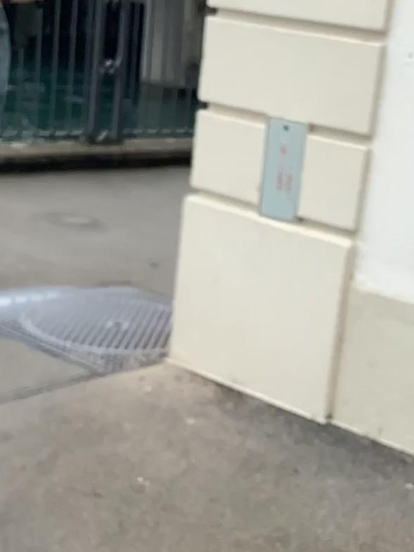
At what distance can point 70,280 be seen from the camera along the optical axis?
4.66 metres

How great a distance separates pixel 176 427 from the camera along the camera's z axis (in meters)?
3.23

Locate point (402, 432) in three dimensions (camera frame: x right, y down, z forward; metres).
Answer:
(0.56, 0.45, 3.22)

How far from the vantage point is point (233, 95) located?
3492 millimetres

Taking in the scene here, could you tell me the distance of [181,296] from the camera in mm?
3700

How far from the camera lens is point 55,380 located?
351cm

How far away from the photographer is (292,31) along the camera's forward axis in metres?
3.32

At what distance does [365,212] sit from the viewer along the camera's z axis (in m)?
3.22

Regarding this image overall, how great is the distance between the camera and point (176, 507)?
2763 mm

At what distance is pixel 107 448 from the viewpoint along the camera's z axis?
10.0ft
